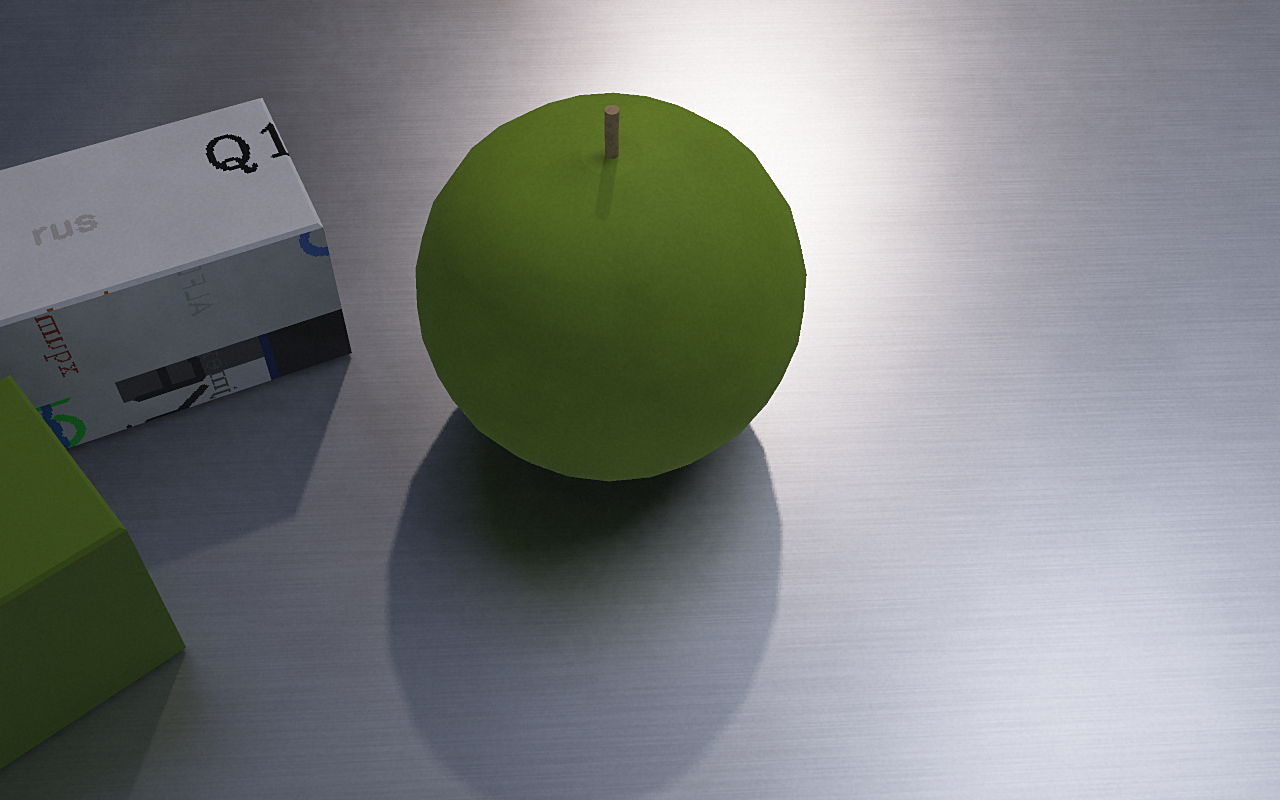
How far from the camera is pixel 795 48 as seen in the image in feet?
1.23

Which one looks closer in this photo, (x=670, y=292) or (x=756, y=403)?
(x=670, y=292)

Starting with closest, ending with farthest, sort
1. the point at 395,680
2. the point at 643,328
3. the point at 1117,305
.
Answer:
1. the point at 643,328
2. the point at 395,680
3. the point at 1117,305

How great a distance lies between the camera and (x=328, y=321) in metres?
0.30

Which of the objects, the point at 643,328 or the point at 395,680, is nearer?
the point at 643,328

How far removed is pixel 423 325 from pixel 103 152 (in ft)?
0.27

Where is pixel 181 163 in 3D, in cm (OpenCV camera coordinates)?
(-9.4, -4.8, 28.5)

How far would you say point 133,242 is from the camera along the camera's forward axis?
10.70 inches

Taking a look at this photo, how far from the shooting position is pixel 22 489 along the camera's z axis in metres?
0.23

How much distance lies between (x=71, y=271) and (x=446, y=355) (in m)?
0.08

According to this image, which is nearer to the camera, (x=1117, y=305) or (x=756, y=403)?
(x=756, y=403)

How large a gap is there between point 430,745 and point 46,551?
74mm

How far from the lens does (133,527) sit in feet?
0.92

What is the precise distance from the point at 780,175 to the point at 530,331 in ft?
0.41

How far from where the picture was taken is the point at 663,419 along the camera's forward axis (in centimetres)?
24.8

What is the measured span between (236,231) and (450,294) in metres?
0.05

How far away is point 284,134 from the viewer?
1.151 ft

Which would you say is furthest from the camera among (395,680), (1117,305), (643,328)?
(1117,305)

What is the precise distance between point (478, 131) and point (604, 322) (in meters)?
0.13

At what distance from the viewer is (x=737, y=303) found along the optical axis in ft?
0.80

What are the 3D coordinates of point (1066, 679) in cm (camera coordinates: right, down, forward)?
(8.0, 5.3, 26.3)

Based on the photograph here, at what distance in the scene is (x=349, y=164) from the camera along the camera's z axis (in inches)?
13.57

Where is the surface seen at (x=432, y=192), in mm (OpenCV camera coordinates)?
(-50, -50, 339)
